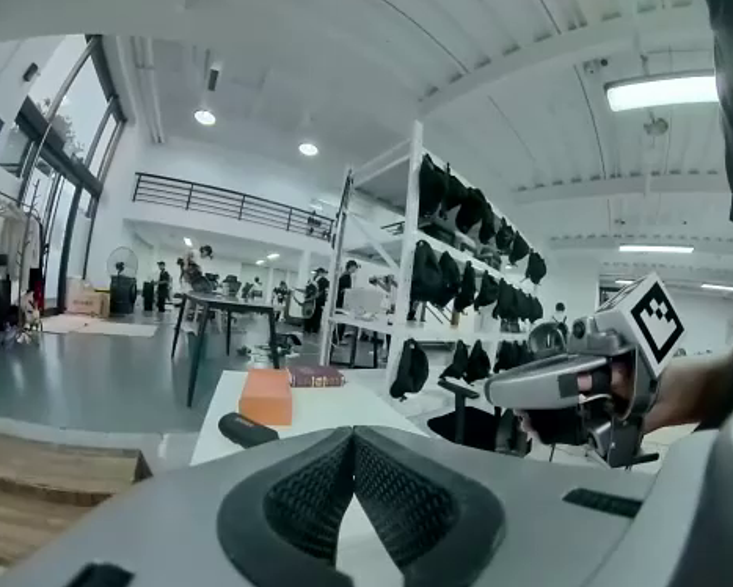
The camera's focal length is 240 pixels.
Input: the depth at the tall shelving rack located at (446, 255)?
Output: about 1.10m
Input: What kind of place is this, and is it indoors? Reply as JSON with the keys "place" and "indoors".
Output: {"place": "large open workspace with a high white ceiling", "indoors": true}
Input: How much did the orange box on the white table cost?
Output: I can't tell what the orange box cost from a photo.
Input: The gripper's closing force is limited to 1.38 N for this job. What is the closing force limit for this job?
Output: The closing force limit is 1.38 N.
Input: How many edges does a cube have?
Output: A cube has 12 edges.
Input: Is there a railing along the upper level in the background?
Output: Yes, a dark railing runs along the upper level.
